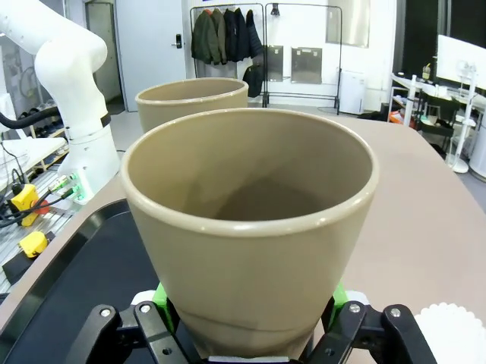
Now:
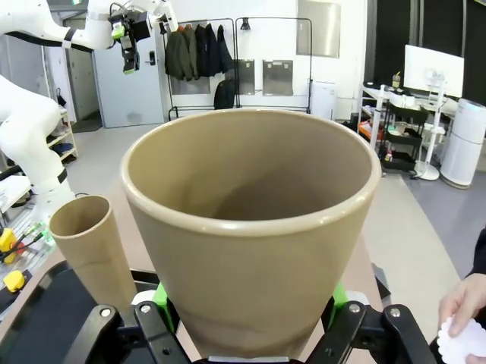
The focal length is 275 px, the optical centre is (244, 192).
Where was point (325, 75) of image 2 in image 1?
[354, 64]
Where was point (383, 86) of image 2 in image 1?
[414, 76]
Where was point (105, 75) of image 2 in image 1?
[129, 57]
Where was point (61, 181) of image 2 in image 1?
[104, 125]
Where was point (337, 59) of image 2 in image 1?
[366, 49]
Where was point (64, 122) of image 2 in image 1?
hidden
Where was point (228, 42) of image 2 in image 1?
[257, 27]
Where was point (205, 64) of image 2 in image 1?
[234, 48]
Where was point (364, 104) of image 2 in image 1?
[394, 94]
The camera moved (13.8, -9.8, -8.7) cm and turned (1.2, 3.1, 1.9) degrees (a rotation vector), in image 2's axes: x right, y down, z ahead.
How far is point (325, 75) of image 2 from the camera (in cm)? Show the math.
Same point in image 1: (354, 64)
Lens distortion: too large to triangulate
Depth by eye ≈ 347.1 cm
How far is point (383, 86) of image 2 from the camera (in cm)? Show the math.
Same point in image 1: (414, 76)
Lens distortion: too large to triangulate
Depth by eye ≈ 250.8 cm
